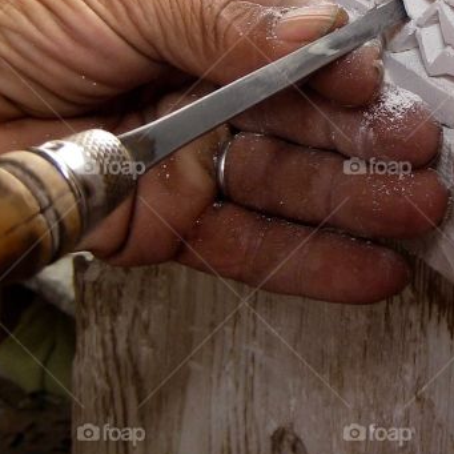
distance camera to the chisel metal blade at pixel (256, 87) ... 56.4 cm
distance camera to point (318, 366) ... 66.1 cm
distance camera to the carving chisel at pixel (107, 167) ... 49.5 cm
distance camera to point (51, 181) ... 47.7 cm
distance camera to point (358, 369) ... 64.8 cm
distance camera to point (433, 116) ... 59.4 cm
